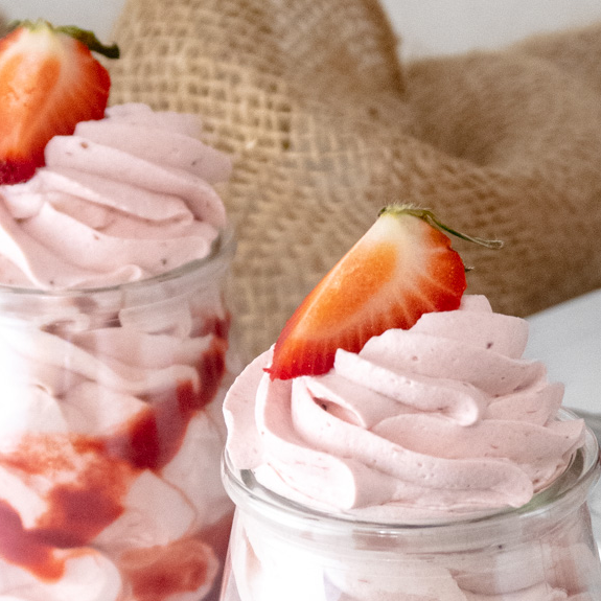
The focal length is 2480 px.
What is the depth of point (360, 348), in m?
0.433
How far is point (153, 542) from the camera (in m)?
0.528
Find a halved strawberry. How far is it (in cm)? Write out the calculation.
Pixel: (373, 291)
Endpoints: (270, 371), (454, 230)
Size in pixels = sqrt((454 - 270)^2 + (371 - 230)^2) = 232 px
Physical size: about 4.0 cm
Depth = focal length * physical size / size in pixels = 2480 * 4.0 / 232 = 42.8 cm
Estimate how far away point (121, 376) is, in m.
0.512
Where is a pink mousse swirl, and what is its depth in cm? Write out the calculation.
Pixel: (410, 421)
Endpoints: (229, 439), (577, 421)
Size in pixels = sqrt((577 - 229)^2 + (439 - 421)^2) = 348 px
Physical size: about 6.0 cm
Depth = focal length * physical size / size in pixels = 2480 * 6.0 / 348 = 42.8 cm
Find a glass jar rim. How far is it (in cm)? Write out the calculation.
Pixel: (423, 529)
Endpoints: (238, 506), (588, 491)
Size in pixels = sqrt((588 - 238)^2 + (506 - 491)^2) = 350 px
Physical size: about 6.0 cm
Depth = focal length * physical size / size in pixels = 2480 * 6.0 / 350 = 42.5 cm
